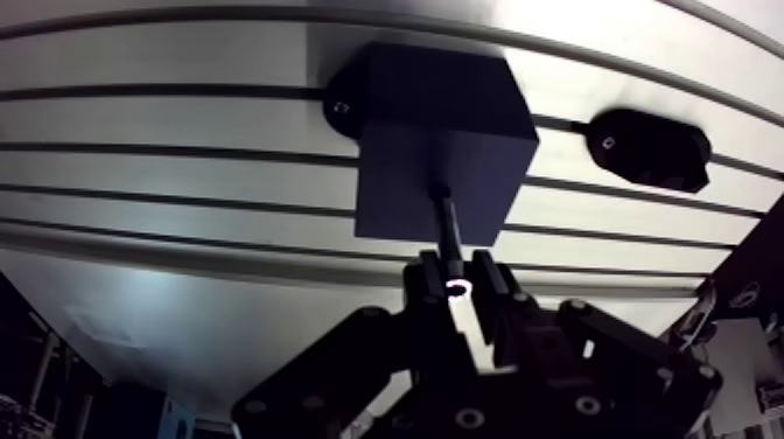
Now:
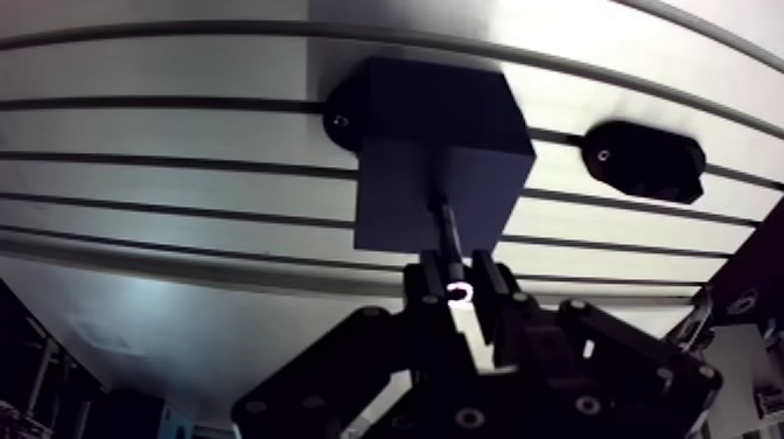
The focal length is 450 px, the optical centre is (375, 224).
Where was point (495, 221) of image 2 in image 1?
[497, 211]
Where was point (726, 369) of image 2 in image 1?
[727, 366]
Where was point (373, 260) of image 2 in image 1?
[376, 250]
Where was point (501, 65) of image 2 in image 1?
[504, 51]
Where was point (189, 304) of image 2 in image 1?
[191, 295]
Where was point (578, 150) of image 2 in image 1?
[582, 137]
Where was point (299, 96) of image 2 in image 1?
[299, 82]
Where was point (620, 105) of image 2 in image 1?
[625, 93]
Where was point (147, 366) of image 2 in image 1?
[148, 358]
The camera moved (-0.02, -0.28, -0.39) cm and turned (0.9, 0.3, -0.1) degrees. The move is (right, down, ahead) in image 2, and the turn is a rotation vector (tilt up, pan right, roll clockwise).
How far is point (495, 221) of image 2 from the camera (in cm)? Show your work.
Match in image 1: (497, 211)
Lens distortion: small
With the camera's turn undone = (497, 211) rotated by (-0.9, -0.3, 0.1) degrees = (494, 218)
Disparity in y = 218 − 221 = -3 px, too small to triangulate
Depth by eye ≈ 21.1 cm
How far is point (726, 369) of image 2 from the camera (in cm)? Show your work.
Match in image 1: (727, 366)
Lens distortion: too large to triangulate
Depth by eye ≈ 216.0 cm
